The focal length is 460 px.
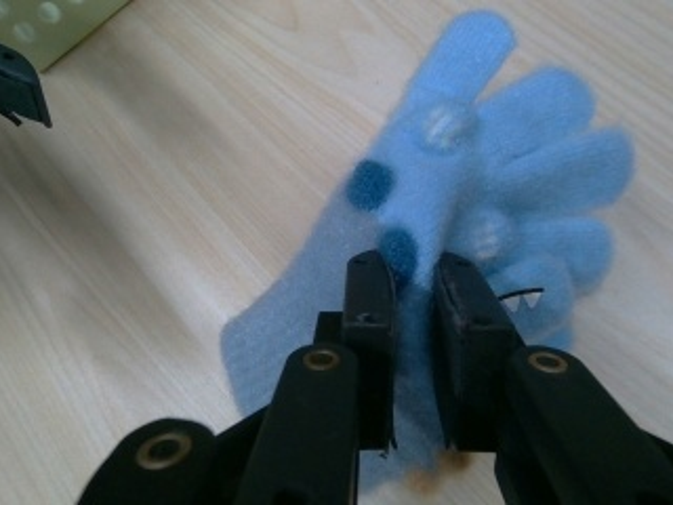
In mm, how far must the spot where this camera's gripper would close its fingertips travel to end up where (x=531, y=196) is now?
37

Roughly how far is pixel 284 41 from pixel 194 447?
0.692ft

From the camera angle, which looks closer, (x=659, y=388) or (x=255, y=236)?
(x=659, y=388)

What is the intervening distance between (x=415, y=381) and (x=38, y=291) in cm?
19.6

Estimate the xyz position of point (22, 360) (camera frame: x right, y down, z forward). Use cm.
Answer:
(-13.8, 4.8, 20.7)

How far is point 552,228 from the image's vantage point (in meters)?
0.106

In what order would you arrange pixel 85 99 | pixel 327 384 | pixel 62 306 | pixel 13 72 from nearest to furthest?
pixel 327 384
pixel 13 72
pixel 62 306
pixel 85 99

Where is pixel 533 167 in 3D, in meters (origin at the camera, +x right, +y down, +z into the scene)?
(0.044, -0.019, 0.100)

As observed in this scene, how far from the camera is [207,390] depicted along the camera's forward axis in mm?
186

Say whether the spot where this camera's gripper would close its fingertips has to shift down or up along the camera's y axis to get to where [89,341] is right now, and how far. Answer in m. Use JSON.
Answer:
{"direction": "down", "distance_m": 0.032}

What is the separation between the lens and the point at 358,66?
211 mm

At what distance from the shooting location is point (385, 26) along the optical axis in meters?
0.213

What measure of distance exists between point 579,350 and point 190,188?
17.6cm

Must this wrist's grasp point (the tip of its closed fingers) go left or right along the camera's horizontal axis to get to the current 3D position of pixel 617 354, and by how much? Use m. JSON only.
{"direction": "right", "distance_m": 0.086}

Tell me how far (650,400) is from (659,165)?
8.9 centimetres

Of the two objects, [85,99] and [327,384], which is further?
[85,99]

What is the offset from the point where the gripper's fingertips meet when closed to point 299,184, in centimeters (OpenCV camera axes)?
(-3.1, -3.6, 9.0)

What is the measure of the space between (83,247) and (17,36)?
107mm

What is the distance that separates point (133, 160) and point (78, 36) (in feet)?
0.264

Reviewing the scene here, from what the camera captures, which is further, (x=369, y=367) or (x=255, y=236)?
(x=255, y=236)

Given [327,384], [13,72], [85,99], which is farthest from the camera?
[85,99]

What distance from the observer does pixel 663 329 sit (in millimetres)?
156

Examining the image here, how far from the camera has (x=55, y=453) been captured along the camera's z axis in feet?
0.632

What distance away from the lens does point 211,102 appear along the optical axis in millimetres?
223

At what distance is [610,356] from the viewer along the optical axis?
158mm

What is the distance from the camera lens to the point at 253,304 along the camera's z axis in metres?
0.183

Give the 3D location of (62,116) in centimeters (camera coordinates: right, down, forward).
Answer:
(-14.0, -6.9, 24.0)
